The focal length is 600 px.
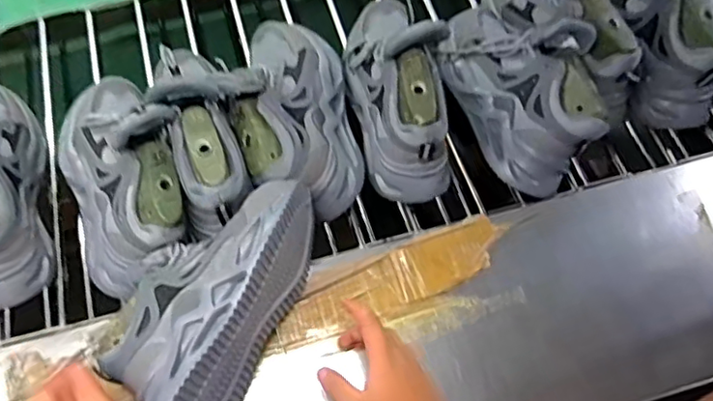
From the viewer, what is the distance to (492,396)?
2.018 feet

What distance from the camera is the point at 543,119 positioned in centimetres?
71.4

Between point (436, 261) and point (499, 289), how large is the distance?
7.6cm

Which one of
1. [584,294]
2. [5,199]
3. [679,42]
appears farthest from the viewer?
[679,42]

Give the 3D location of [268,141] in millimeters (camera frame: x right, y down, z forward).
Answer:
(-101, -66, 678)

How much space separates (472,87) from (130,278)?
1.549ft

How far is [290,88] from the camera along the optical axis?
2.411ft

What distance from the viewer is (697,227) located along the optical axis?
73.3cm

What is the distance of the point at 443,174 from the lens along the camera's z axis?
0.750 metres

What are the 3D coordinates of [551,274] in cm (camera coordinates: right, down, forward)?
(21.5, 8.3, 68.1)

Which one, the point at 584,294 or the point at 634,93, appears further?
the point at 634,93

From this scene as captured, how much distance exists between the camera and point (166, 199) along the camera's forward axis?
2.028 ft

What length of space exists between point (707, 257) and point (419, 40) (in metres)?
0.425

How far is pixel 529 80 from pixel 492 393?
368 mm

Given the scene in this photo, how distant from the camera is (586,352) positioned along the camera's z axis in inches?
25.91

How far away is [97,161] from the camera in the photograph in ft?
2.229

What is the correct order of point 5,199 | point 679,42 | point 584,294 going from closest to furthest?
point 5,199 → point 584,294 → point 679,42

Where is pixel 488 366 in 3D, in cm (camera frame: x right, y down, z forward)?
(13.5, 17.1, 62.4)

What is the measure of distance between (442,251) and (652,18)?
1.345 feet

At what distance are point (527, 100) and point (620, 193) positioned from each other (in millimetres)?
163

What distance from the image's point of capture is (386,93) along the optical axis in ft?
2.315

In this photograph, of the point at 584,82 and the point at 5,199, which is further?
the point at 584,82
